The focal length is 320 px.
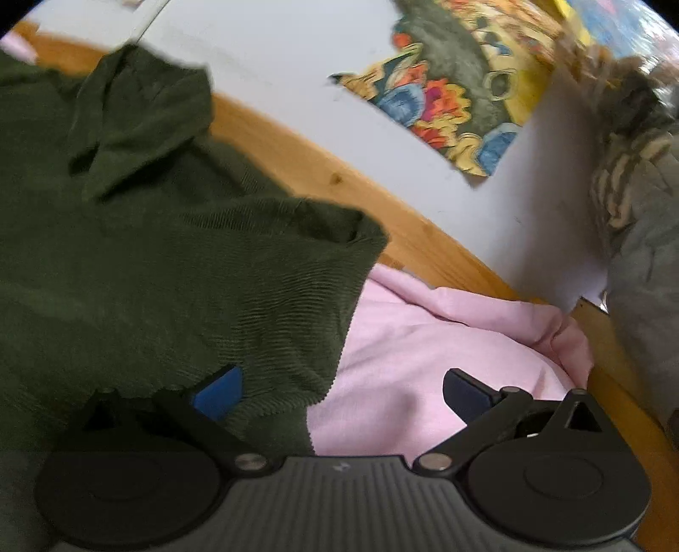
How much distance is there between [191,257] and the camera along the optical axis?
171mm

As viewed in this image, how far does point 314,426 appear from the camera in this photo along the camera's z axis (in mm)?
141

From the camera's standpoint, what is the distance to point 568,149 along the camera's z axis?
356mm

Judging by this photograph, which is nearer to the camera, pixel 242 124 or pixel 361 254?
pixel 361 254

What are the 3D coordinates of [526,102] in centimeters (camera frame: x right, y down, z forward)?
(25.7, -27.7, 33.3)

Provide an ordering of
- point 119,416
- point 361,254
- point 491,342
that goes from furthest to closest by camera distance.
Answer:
point 491,342 > point 361,254 > point 119,416

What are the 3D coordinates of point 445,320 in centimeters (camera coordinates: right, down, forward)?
(9.2, 2.3, 28.2)

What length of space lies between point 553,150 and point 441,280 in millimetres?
291

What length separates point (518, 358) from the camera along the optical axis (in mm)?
234

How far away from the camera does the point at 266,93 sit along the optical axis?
31.7cm

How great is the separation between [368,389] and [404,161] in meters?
0.29

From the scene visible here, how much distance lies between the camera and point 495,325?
0.30 meters

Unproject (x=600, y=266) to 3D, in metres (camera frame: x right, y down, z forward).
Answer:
(0.442, -0.051, 0.416)

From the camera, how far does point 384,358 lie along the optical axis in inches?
7.82

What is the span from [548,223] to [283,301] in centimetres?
42.4

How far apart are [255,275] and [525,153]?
0.41 metres

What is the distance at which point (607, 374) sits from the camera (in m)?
0.27

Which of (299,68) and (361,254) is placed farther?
(299,68)

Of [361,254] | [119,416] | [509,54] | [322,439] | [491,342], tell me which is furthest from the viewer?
[509,54]

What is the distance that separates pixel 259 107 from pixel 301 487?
15.41 inches

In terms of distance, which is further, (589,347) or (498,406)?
(589,347)

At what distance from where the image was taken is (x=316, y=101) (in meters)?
0.33

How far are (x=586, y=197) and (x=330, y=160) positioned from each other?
414 mm
